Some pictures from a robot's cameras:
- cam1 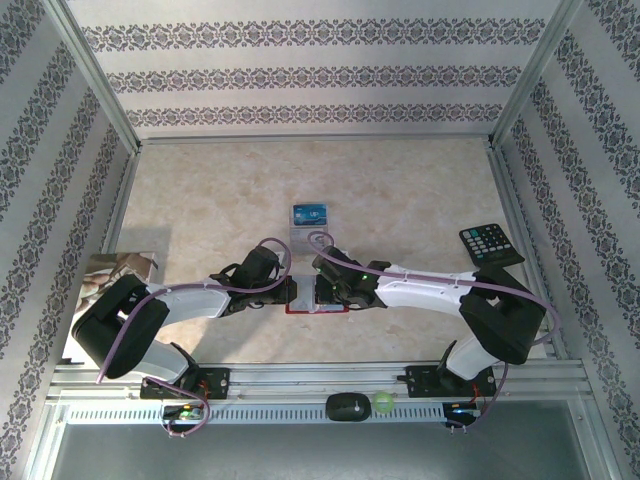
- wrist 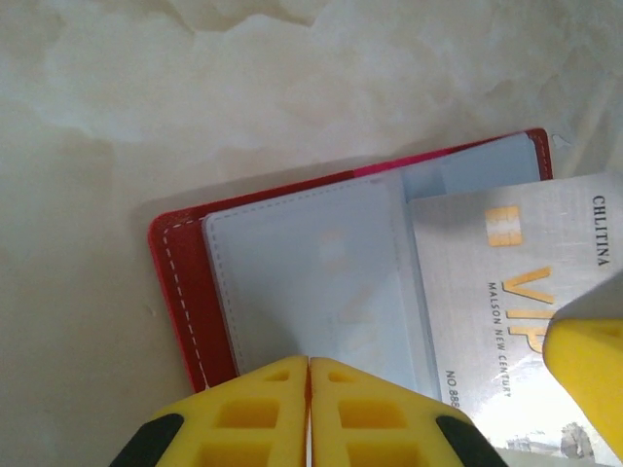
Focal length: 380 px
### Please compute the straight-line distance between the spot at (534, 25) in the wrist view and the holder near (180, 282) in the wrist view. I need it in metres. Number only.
0.182

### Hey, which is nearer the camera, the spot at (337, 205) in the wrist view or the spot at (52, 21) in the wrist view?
spot at (52, 21) in the wrist view

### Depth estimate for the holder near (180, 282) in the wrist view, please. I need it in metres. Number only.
0.088

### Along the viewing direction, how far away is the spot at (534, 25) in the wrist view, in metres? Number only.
0.165

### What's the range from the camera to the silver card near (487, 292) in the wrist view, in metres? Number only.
0.102

